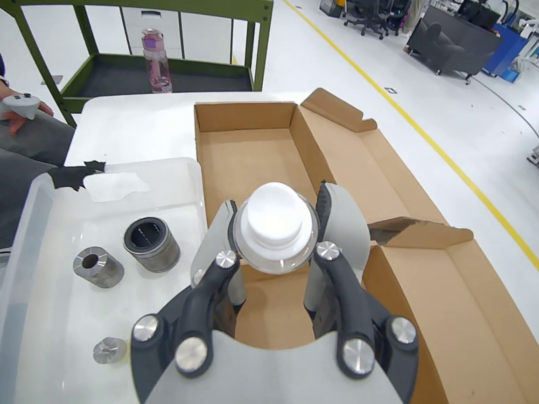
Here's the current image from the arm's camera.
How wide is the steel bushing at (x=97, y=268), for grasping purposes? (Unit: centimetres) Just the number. 4.0
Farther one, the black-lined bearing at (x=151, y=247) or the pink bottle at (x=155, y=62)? pink bottle
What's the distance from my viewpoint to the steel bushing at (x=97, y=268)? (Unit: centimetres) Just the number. 25.4
